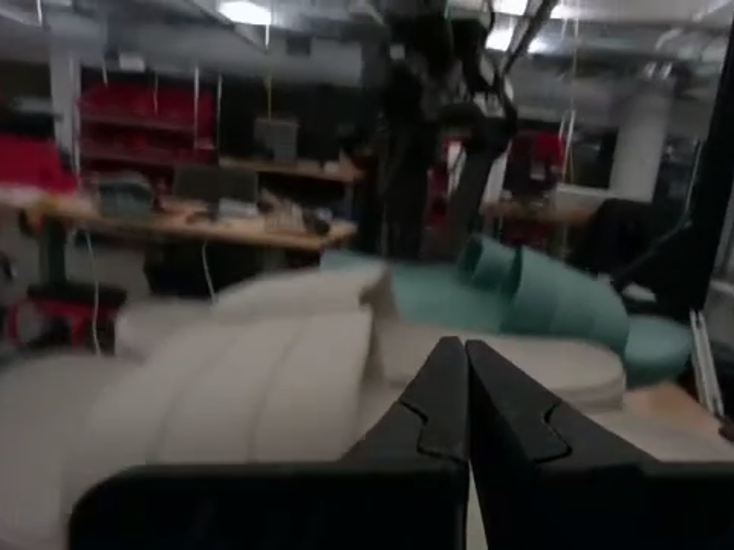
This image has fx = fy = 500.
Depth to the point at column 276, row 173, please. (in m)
5.208
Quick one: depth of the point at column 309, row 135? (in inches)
207.4
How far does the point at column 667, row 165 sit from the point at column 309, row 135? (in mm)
3594
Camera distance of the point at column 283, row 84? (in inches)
204.8
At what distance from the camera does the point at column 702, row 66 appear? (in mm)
4403
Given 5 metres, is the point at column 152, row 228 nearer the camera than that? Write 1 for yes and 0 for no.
1
